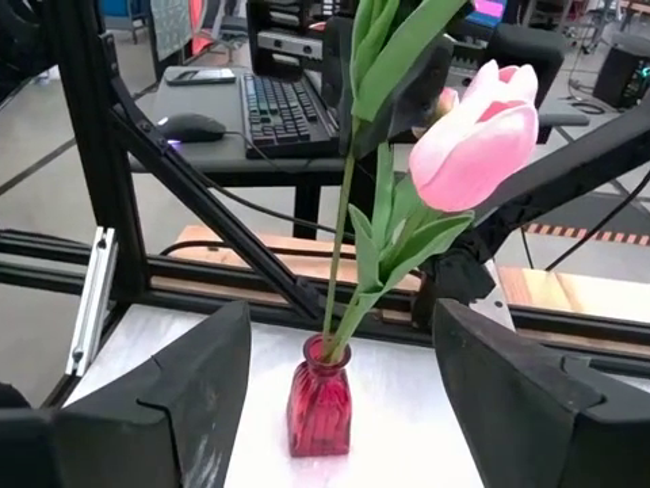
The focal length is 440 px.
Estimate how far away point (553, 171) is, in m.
0.403
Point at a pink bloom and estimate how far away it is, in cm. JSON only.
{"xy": [473, 149], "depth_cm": 14.9}
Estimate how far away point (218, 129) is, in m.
0.755
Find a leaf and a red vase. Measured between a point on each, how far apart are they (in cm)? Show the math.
Leaf: pixel (367, 279), depth ≈ 23.7 cm
Red vase: pixel (318, 401), depth ≈ 35.3 cm
Offset across the image ≈ 10.9 cm
Depth offset = 35.3 − 23.7 = 11.6 cm
Total distance = √(offset across the image² + depth offset²) = √(10.9² + 11.6²) = 15.9 cm
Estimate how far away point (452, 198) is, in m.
0.160
